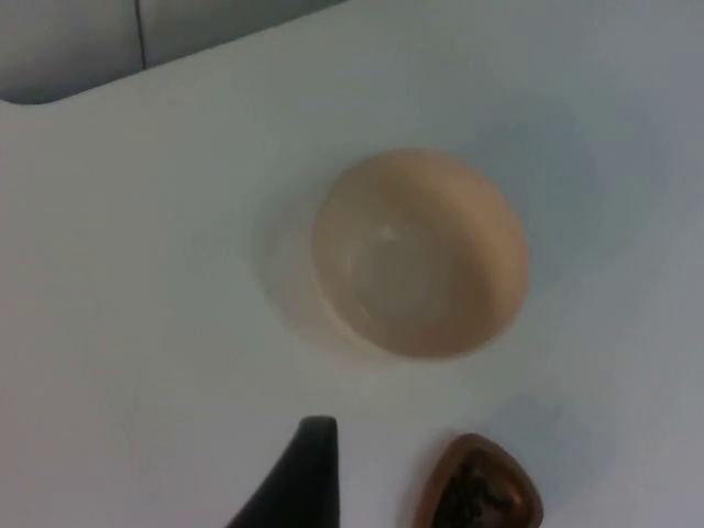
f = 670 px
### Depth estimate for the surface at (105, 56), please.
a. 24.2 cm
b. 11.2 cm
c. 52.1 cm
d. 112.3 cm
c. 52.1 cm

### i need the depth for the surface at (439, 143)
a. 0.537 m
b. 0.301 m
a. 0.537 m

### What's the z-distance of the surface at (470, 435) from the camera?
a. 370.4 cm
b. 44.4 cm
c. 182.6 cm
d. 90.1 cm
b. 44.4 cm

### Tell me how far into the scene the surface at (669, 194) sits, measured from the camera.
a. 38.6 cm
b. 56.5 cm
b. 56.5 cm

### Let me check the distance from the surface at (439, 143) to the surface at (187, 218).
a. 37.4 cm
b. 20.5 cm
b. 20.5 cm

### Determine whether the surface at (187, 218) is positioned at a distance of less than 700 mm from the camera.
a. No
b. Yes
b. Yes

